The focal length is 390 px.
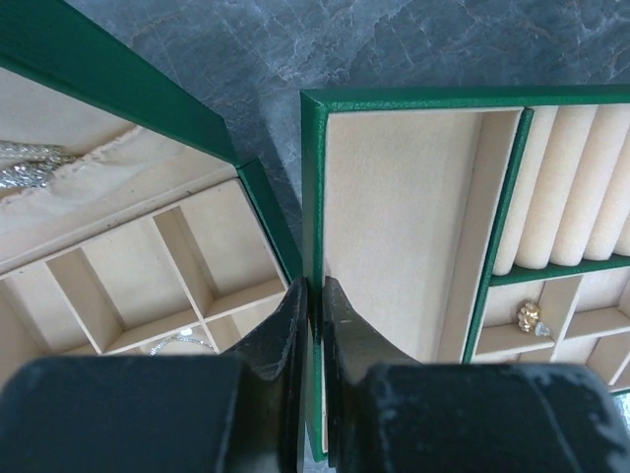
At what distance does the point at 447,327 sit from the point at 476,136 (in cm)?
8.3

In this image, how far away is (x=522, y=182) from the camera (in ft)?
0.45

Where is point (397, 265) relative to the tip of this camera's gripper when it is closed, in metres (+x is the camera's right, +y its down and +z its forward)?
(0.032, -0.008, 0.003)

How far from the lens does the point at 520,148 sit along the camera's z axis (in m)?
0.12

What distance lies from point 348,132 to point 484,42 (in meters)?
0.18

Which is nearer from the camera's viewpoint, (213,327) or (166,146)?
(166,146)

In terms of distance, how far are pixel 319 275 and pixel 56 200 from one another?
137 millimetres

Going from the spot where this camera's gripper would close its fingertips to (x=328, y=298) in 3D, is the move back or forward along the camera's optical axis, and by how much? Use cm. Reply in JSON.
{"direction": "back", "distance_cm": 3.1}

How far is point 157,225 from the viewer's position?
24.6cm

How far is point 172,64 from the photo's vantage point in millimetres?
250

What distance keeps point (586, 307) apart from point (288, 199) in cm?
18.8

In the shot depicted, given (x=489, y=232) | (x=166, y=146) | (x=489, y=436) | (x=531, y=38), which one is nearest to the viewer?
(x=489, y=436)

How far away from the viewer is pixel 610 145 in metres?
0.14

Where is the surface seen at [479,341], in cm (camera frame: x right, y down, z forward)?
(7.4, 4.8, 17.7)

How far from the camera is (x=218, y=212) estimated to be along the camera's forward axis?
0.27m

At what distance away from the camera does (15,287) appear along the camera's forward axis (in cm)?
29.0

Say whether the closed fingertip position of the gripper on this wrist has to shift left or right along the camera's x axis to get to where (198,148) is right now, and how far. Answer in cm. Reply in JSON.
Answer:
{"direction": "left", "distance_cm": 5.0}

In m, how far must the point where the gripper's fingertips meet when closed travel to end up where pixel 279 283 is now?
0.13

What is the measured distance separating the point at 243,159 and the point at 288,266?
0.08 metres

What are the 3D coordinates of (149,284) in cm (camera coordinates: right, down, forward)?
(-12.9, 3.5, 28.9)

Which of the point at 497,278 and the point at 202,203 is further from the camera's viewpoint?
the point at 202,203

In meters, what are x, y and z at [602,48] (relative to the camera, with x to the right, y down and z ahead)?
(0.181, -0.121, 0.245)

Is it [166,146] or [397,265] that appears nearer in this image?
[397,265]

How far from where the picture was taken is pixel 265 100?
0.839ft

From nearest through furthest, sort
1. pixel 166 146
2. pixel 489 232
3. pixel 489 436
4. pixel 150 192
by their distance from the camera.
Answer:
pixel 489 436
pixel 489 232
pixel 166 146
pixel 150 192

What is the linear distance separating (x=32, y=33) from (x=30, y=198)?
11.6 cm

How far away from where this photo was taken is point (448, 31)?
243 millimetres
